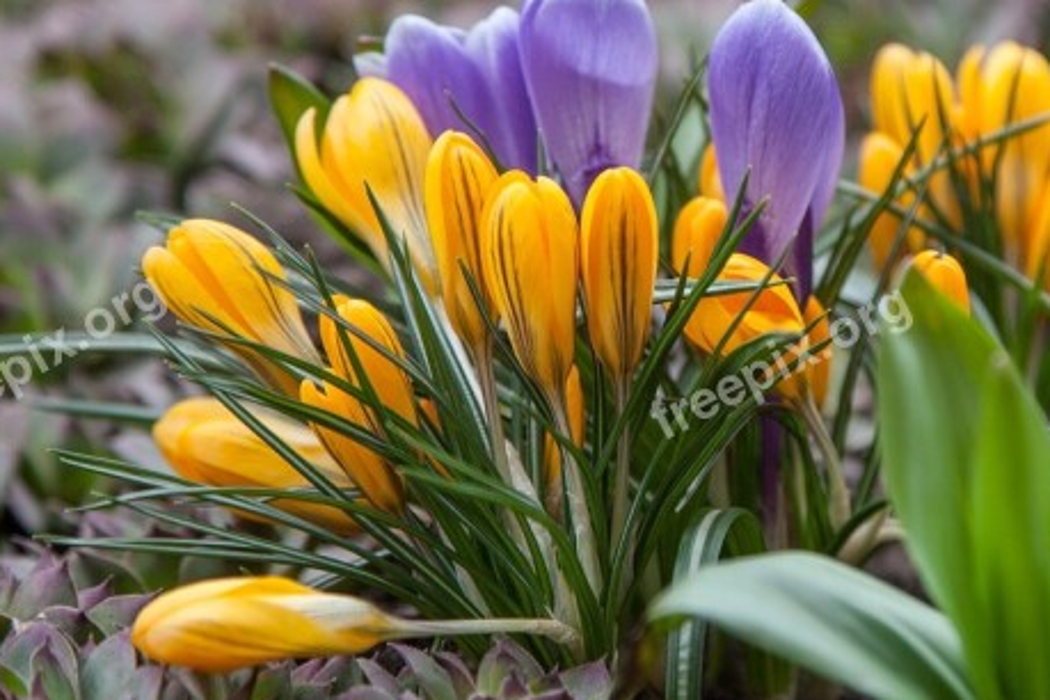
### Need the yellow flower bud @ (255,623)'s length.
About 3.9 centimetres

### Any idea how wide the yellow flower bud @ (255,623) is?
About 1.3 centimetres

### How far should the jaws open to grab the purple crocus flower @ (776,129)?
About 2.2 centimetres

